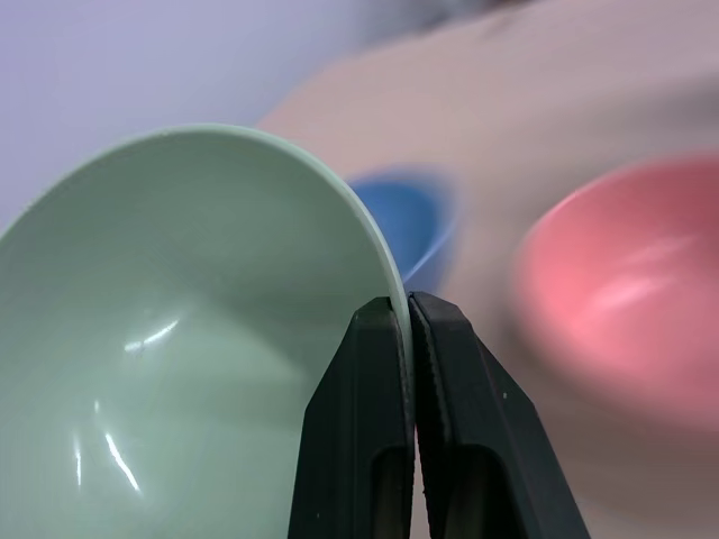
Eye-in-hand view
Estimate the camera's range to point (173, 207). Maybe 12.1 centimetres.
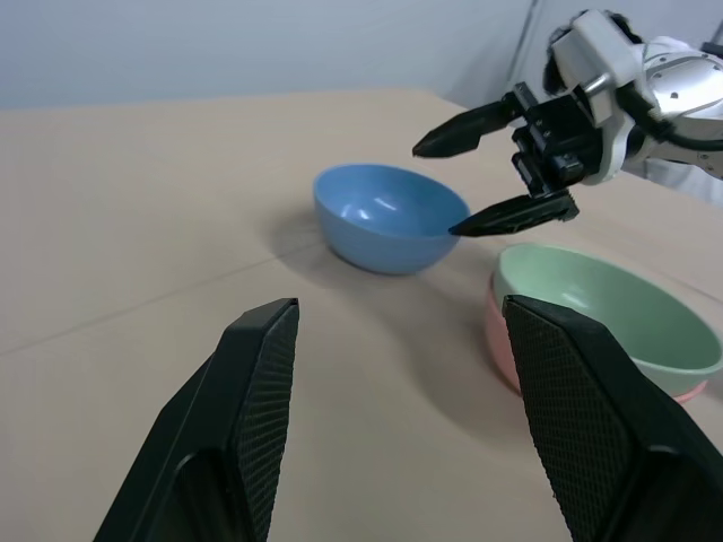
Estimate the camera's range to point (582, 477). Maybe 6.7 centimetres.
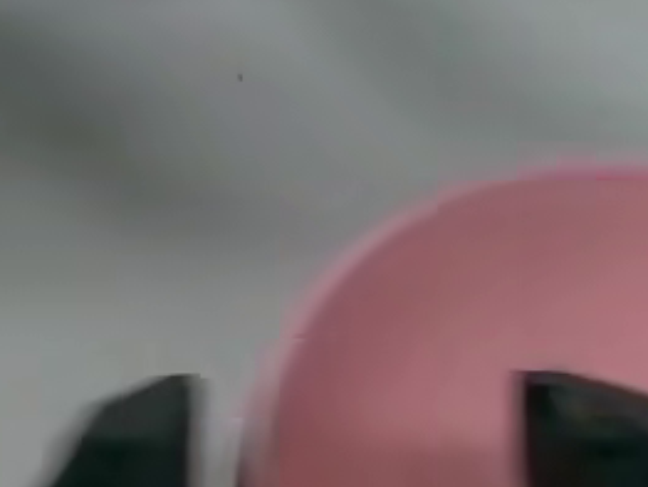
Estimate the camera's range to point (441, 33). Maybe 24.9 centimetres.
